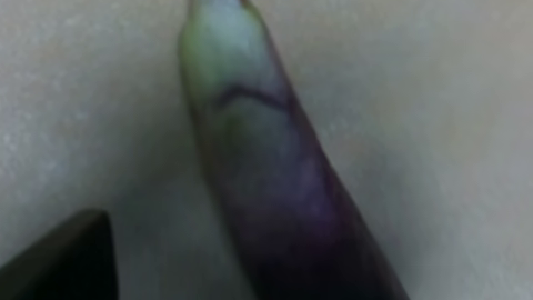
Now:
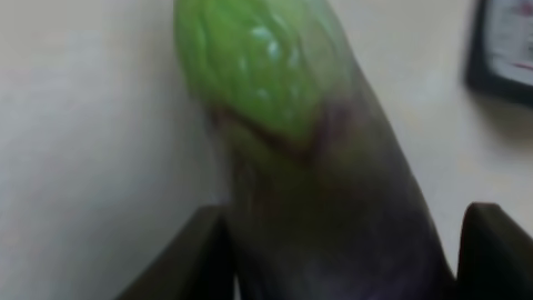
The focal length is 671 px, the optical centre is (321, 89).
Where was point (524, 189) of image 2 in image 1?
out of view
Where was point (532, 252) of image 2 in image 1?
on the gripper
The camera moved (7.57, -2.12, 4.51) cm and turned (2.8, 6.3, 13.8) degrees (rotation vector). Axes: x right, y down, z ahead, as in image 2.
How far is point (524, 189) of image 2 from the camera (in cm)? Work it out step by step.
Same point in image 1: out of view, so can't triangulate
Estimated depth ≈ 26.8 cm
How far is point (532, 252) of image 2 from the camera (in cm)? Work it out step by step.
Same point in image 1: it moves with the camera, so can't triangulate
Estimated depth ≈ 10.1 cm
